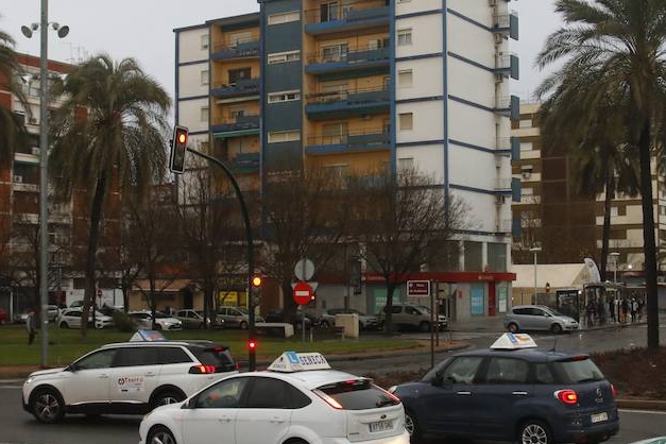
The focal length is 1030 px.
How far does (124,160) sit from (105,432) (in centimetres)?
3019

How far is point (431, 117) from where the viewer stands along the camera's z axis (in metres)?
73.1

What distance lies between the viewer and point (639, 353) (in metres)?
29.3

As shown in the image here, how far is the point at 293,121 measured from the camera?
259ft

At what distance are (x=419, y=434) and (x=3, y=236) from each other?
5283cm

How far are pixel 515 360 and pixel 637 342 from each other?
28684 millimetres

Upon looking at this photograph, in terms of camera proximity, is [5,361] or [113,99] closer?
[5,361]

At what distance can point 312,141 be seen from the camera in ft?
259

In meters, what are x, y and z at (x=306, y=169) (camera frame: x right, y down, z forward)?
(-1.45, -2.93, 57.36)

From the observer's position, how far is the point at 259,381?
1312cm

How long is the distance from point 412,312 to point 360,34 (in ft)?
92.4

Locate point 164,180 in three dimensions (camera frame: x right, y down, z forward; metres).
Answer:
(-8.89, -2.22, 54.91)

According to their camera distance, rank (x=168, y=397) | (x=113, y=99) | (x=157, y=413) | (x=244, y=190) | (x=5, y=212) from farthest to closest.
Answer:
(x=5, y=212) > (x=244, y=190) > (x=113, y=99) > (x=168, y=397) > (x=157, y=413)

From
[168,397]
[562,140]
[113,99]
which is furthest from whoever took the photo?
[113,99]

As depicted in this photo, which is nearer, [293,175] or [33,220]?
[293,175]

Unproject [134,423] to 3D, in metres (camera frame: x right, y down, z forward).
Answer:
(-3.73, 3.79, 19.56)

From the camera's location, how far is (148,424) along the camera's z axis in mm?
14028

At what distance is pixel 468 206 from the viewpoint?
232ft

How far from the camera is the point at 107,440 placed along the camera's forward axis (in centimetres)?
1696

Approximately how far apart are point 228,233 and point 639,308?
29.7 m

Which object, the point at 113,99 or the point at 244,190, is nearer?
the point at 113,99

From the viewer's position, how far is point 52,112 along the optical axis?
4748 centimetres

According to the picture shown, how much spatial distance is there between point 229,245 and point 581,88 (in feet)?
94.6
